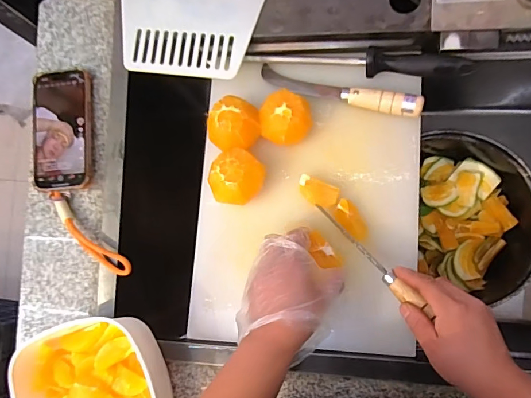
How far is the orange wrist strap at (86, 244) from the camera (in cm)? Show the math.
Edges: (49, 193), (128, 275)
Actual size ≈ 13.6 cm
Apparent size = sqrt((128 - 49)^2 + (275 - 193)^2) = 114 px
Focal length ≈ 400 px
Distance = focal length * actual size / apparent size = 400 * 13.6 / 114 = 47.7 cm
